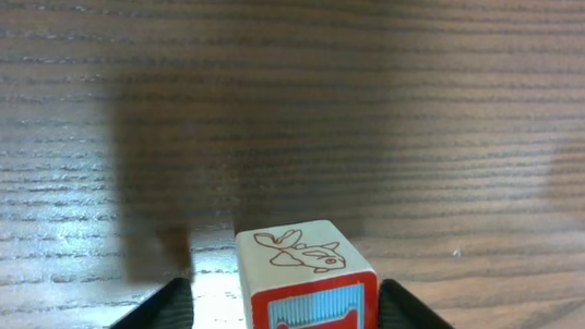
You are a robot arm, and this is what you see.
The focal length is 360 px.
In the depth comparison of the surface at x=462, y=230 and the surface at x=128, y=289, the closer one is the surface at x=128, y=289.
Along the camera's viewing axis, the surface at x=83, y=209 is 9cm out.
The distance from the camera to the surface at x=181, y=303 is 9cm.
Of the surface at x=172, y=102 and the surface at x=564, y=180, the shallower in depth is the surface at x=172, y=102.
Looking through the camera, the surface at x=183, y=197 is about 9cm away.
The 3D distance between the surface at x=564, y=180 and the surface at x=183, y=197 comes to 13cm.
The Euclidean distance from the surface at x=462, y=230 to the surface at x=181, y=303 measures 9cm.
